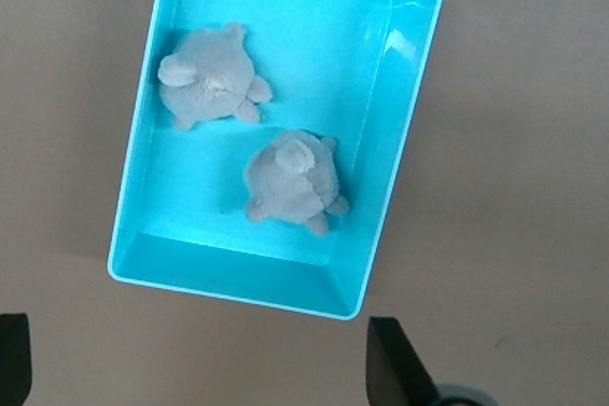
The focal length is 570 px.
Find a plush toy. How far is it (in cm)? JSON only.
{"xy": [208, 78], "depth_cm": 52.5}
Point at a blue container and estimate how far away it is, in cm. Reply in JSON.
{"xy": [339, 31], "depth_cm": 59.7}
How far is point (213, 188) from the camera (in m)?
0.622
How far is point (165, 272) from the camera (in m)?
0.559
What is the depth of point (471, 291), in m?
0.657
